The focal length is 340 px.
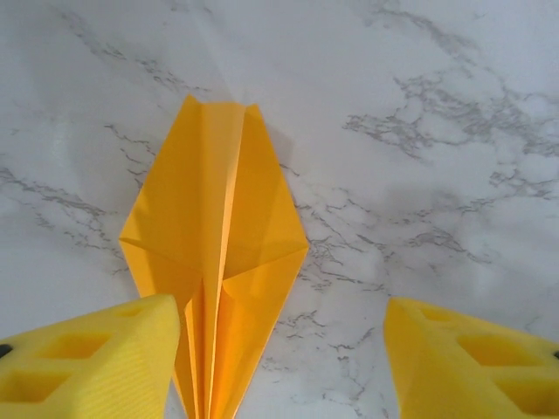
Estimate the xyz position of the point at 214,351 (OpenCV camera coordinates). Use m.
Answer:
(-0.034, 0.077, 0.184)

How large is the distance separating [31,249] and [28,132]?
0.069 meters

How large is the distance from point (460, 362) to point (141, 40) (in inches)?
9.51

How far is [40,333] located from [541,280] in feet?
0.980

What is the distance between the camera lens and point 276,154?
224 mm

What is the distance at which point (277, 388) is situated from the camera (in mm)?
202

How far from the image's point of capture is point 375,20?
10.00 inches

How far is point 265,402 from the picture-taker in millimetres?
199

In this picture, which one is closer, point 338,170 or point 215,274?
point 215,274

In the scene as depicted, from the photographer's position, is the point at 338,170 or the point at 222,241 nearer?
the point at 222,241

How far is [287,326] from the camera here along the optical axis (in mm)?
208

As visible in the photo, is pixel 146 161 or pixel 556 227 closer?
pixel 146 161

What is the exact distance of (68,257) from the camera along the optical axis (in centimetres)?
19.2

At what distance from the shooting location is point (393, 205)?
0.233m

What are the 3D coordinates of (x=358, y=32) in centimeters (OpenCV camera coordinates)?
(5.9, -12.9, 25.0)

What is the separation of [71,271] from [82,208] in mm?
36

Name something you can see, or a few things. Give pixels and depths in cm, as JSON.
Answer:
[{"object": "paper plane", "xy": [214, 263], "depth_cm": 19.1}]

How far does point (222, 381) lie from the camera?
18.8cm
